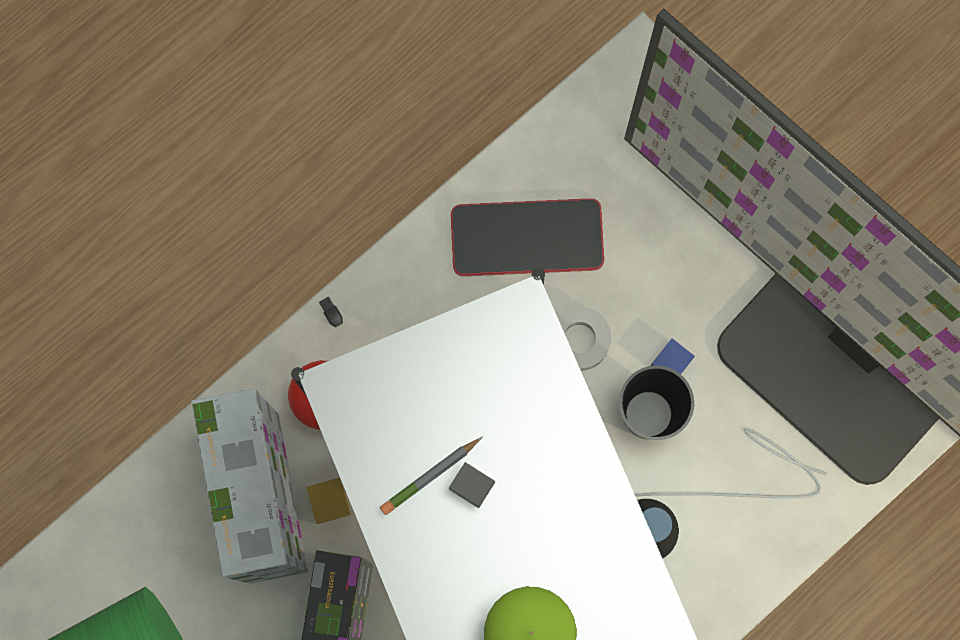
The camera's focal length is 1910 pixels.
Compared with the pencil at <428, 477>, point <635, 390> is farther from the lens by 0.53m.
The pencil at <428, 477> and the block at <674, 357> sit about 0.60m from each other.
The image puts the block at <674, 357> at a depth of 1.93m.
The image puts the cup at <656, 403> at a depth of 1.94m.
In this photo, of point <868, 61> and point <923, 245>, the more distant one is point <868, 61>.
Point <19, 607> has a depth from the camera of 1.91m.
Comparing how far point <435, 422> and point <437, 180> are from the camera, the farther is point <437, 180>.
